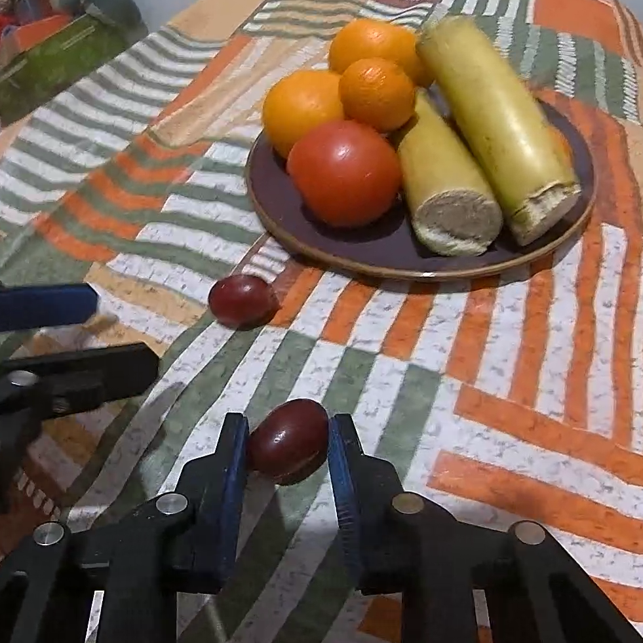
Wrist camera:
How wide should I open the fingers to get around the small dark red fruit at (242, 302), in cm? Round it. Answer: I'd say 3cm.
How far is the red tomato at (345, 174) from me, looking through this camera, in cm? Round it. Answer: Roughly 15cm from the viewpoint.
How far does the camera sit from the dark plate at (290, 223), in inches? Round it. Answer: 7in.
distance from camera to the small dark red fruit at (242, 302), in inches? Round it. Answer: 6in, roughly.
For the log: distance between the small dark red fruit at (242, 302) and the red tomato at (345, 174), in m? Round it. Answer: approx 0.07m
